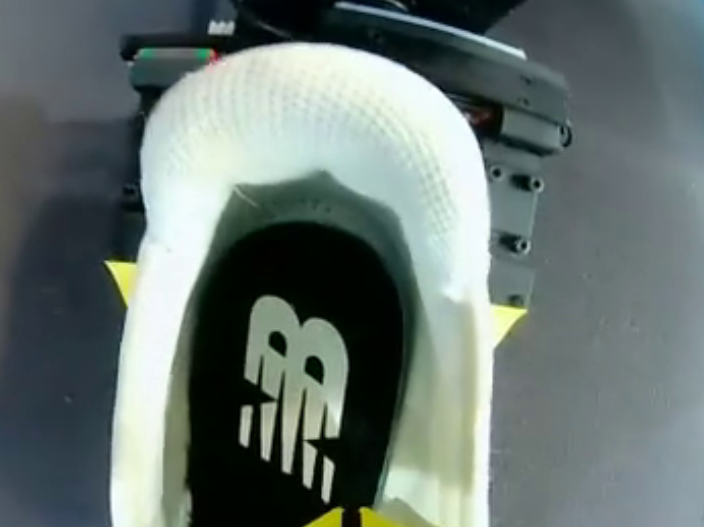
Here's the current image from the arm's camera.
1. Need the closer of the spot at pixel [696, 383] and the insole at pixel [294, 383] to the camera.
insole at pixel [294, 383]
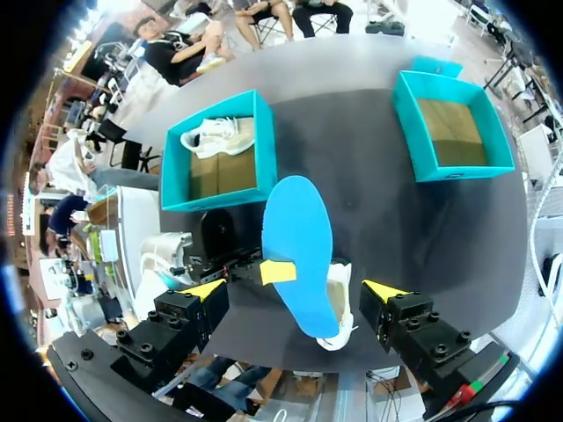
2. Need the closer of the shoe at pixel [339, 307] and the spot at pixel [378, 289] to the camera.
spot at pixel [378, 289]
